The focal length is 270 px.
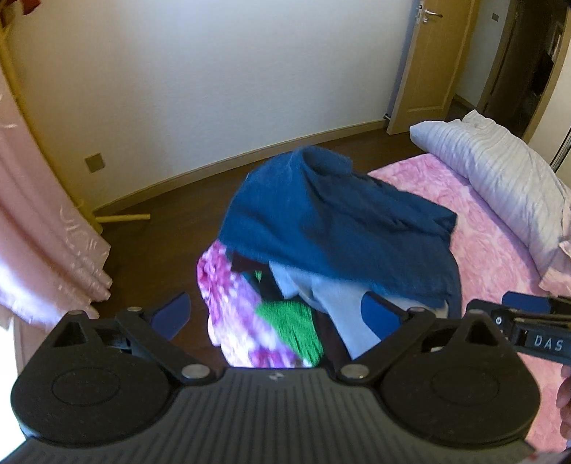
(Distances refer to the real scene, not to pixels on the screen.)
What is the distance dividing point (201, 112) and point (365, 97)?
103.6cm

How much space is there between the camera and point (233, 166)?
1.525 meters

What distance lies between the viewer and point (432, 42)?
112.7cm

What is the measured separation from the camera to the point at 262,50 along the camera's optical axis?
43.35 inches

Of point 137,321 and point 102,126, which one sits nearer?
point 137,321

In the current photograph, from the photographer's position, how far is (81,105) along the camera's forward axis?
2.834 ft

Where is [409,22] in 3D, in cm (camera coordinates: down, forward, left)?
(-130.9, 119.7, -79.0)

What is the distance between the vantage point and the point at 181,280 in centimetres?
113.5

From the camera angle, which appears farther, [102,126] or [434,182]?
[102,126]

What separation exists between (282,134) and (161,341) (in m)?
1.587

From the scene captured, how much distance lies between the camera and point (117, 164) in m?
1.182

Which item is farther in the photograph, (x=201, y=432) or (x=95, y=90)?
(x=95, y=90)

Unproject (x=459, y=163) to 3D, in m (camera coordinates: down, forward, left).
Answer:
(-0.201, 0.669, -0.511)

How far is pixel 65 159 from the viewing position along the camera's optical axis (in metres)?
0.993

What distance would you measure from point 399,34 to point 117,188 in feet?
6.244

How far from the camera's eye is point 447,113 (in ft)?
5.576

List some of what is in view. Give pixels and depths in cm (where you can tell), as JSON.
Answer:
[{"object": "striped pillow", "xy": [495, 172], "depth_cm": 59.5}, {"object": "purple flowered garment", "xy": [232, 310]}, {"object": "pink bedspread", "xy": [484, 259], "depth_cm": 57.9}]

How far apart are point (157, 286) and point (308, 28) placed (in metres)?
1.445
